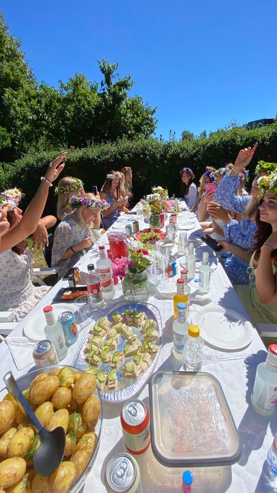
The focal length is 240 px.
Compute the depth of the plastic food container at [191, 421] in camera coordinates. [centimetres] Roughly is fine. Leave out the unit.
54

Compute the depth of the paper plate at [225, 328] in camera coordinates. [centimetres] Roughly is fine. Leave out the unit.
80

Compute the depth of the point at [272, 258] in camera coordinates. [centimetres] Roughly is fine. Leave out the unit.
95

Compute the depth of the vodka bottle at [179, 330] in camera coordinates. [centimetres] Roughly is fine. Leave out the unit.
69

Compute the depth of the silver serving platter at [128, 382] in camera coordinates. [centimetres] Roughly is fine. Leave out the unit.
64

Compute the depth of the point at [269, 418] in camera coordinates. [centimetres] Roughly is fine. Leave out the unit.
57

